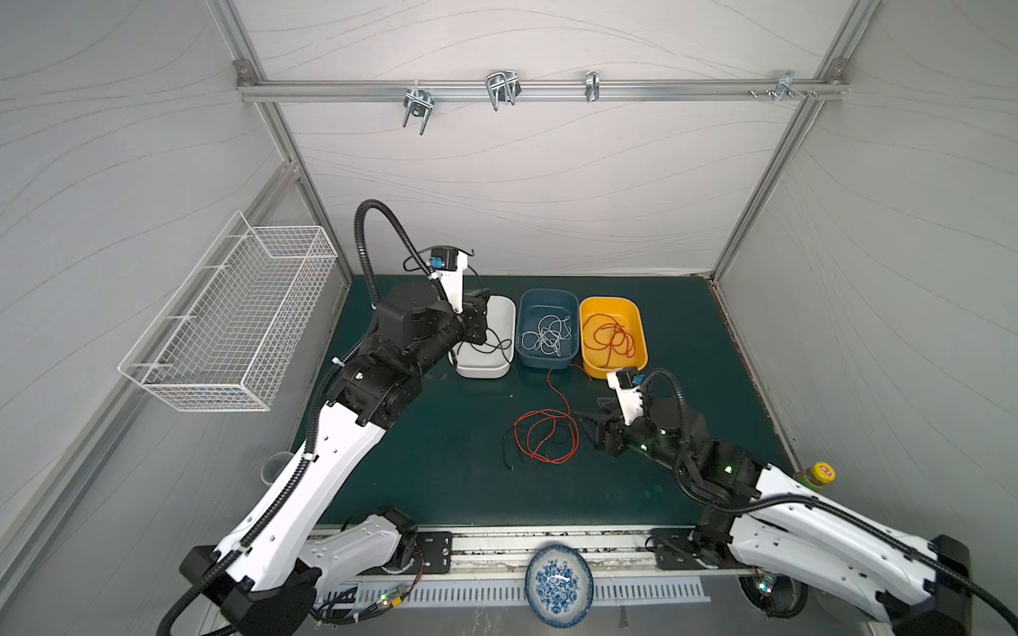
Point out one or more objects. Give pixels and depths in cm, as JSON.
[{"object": "white cable tangle", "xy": [551, 328], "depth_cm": 106.7}, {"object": "red cable in yellow bin", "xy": [600, 330], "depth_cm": 110.0}, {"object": "blue white patterned plate", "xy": [560, 586], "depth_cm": 70.9}, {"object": "blue plastic bin", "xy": [547, 329], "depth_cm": 106.2}]
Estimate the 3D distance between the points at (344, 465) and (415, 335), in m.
0.163
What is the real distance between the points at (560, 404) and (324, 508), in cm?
62.5
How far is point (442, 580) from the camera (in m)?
0.726
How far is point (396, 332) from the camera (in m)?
0.449
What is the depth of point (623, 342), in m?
1.074
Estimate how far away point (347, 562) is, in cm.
52.0
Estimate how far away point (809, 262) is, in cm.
89.3
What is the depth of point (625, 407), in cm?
64.9
